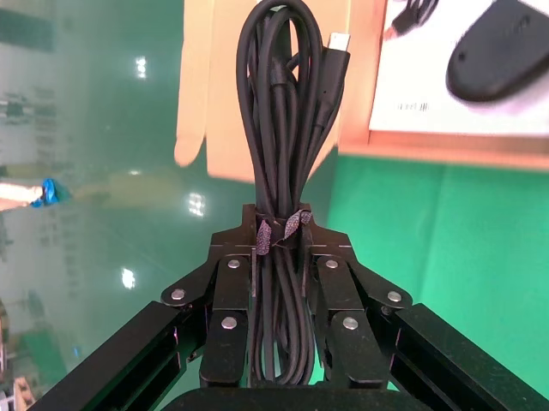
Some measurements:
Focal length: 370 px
The distance from the camera to the spot at <420, 153> is 0.317 meters.
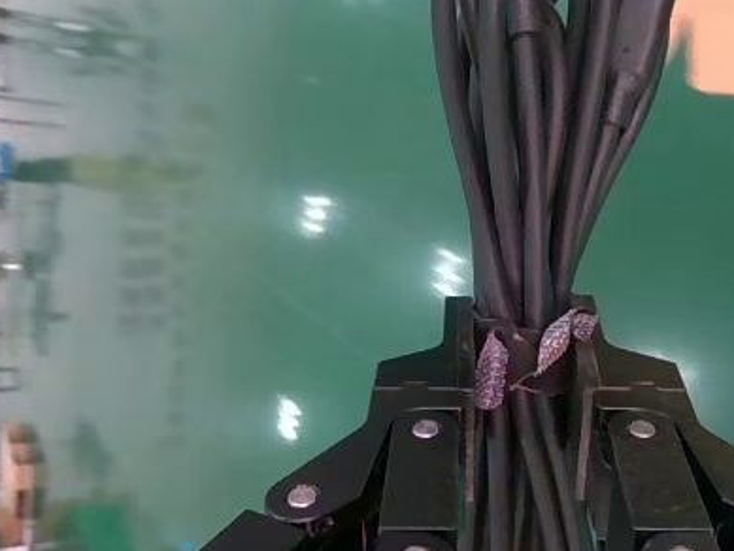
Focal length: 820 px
The distance from the camera to the spot at <653, 548> is 0.092 meters.
